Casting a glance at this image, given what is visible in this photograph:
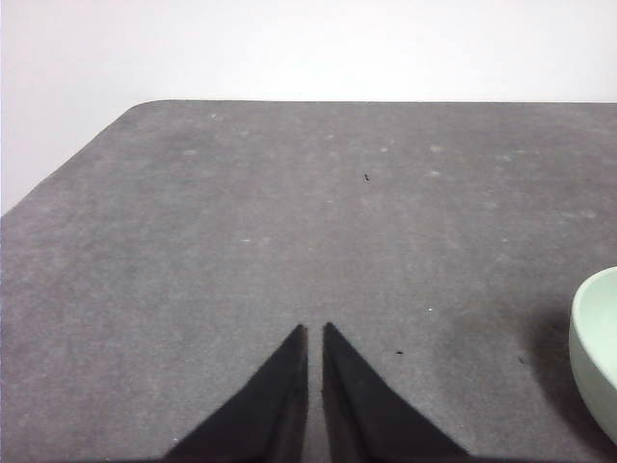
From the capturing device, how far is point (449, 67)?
68.5 cm

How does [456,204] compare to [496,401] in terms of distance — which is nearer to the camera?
[496,401]

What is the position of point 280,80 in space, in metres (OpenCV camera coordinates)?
(-0.056, -0.239, 0.691)

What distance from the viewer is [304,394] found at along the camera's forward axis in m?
0.11

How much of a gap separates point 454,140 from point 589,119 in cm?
23.5

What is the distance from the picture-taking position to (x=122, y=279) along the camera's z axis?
13.01 inches

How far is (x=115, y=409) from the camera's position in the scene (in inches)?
9.33

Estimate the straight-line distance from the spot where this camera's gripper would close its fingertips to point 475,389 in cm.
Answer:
16.5

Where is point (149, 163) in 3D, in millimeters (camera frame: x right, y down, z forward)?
(-192, -80, 508)

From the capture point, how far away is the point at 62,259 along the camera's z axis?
13.81 inches

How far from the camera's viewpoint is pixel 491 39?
2.179 ft

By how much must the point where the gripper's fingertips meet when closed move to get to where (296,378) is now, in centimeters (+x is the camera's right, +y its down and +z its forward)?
(-0.5, 0.1, -3.0)

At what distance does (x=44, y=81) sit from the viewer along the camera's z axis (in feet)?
2.25

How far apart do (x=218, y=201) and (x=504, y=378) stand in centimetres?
29.5

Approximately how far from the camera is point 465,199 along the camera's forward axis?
437 millimetres

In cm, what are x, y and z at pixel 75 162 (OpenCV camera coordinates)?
(-27.7, -8.1, 50.9)

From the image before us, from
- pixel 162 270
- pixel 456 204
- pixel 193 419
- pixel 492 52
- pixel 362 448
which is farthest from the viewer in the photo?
pixel 492 52

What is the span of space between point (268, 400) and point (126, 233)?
1.111 feet

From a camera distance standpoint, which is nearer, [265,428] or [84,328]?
[265,428]

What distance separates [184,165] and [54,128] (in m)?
0.37

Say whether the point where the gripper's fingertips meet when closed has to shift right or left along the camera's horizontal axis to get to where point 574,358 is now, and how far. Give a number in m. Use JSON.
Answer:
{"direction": "right", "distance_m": 0.127}

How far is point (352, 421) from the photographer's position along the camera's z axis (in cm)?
7.7

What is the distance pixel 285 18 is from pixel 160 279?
0.47m

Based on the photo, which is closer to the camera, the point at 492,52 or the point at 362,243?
the point at 362,243

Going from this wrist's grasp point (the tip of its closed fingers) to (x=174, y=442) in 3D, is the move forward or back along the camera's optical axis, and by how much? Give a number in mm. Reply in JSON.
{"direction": "forward", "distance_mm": 98}

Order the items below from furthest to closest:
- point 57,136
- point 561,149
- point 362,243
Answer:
point 57,136 → point 561,149 → point 362,243

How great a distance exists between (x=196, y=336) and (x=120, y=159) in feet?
1.05
